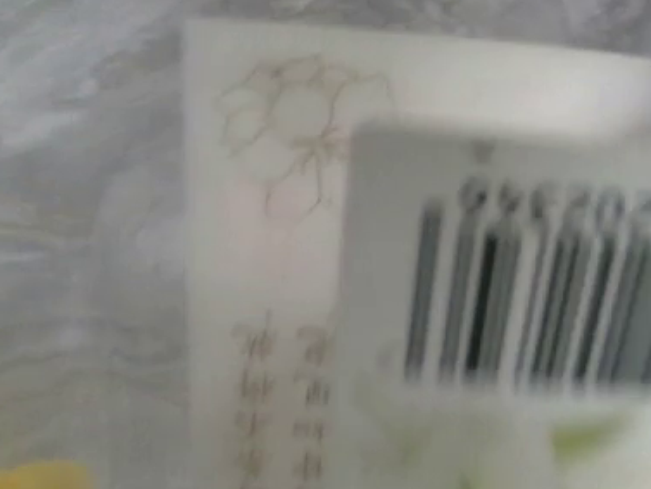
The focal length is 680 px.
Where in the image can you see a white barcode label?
(556,349)

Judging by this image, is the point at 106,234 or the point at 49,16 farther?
the point at 49,16

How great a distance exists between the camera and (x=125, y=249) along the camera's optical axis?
30.8cm

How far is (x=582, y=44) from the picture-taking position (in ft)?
1.154

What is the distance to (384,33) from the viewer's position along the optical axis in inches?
14.40

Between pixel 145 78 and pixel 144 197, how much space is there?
0.078 meters

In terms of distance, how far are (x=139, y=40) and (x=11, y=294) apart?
15.8cm

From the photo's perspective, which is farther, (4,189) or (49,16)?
(49,16)

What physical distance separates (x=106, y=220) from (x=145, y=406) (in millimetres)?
94

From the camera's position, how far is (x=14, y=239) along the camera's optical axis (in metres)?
0.315

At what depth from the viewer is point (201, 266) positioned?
0.299 metres

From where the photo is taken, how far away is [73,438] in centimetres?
26.5

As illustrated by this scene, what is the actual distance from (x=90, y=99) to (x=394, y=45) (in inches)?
6.37

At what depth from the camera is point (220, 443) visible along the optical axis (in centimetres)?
25.9

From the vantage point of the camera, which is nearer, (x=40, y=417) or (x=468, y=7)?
(x=40, y=417)

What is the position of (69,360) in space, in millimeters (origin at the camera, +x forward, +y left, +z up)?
(282, 105, -47)

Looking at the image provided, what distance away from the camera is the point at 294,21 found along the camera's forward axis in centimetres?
37.7

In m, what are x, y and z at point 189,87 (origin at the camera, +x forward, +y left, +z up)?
(0.356, 0.071, 0.082)
